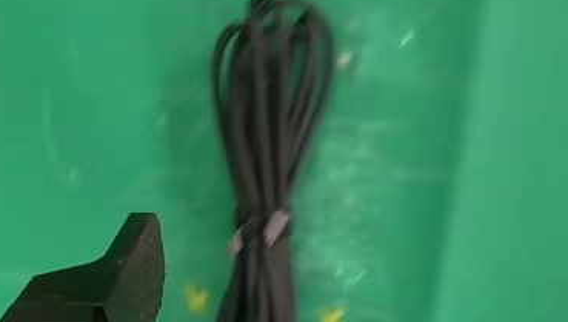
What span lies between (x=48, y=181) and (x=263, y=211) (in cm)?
9.9

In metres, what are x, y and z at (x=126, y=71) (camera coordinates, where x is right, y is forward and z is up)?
(-0.066, 0.295, 0.038)

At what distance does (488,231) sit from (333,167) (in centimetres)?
7.3

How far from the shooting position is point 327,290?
29.6cm

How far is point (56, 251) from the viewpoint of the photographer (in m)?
0.31

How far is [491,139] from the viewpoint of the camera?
0.909 ft

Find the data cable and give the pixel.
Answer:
(268, 202)

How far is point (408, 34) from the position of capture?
0.28m

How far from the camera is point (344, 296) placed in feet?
0.97

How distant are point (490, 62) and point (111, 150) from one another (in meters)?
0.17

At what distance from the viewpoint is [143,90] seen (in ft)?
0.97

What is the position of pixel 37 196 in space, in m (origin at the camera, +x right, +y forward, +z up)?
(-0.109, 0.309, -0.016)

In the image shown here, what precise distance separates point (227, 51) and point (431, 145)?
95 mm

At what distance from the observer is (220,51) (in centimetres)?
28.6

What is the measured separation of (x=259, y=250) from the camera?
28.7 cm
